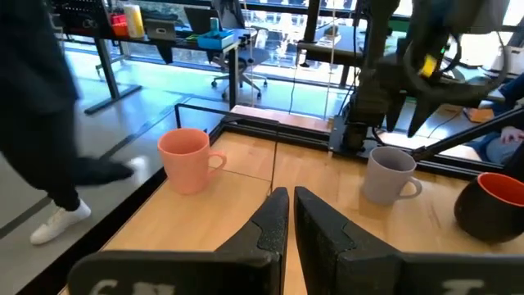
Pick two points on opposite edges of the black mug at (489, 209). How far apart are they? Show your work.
Actual size ≈ 12.8 cm
Endpoints: (489, 173), (489, 242)
Size in pixels = 242 - 173 = 69 px
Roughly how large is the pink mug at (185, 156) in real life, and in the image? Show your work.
Actual size ≈ 11.9 cm
Endpoints: (166, 134), (208, 182)
Size in pixels = √((208 - 166)² + (182 - 134)²) = 64 px
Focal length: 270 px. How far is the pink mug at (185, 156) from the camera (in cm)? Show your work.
Distance = focal length × actual size / size in pixels = 270 × 11.9 / 64 = 50.2 cm
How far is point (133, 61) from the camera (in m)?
3.926
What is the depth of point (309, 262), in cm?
8.0
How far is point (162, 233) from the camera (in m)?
0.427
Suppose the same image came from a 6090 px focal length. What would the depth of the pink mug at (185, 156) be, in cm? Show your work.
Distance = focal length × actual size / size in pixels = 6090 × 11.9 / 64 = 1132.4 cm
